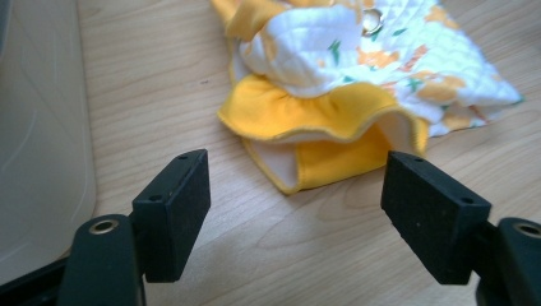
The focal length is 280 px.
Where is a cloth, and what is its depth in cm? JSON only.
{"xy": [342, 96], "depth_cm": 11.7}
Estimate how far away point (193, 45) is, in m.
0.20
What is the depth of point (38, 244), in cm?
9.7
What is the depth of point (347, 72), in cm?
15.1
